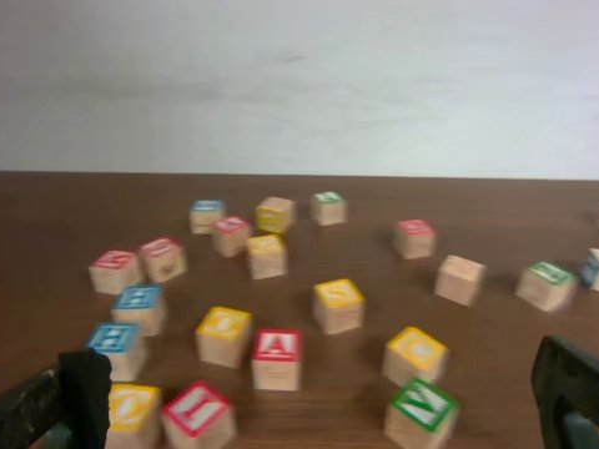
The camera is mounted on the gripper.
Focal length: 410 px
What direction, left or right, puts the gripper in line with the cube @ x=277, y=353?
left
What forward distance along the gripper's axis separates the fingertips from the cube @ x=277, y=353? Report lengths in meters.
0.143
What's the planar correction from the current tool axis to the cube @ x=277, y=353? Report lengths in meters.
left 0.021 / down 0.132
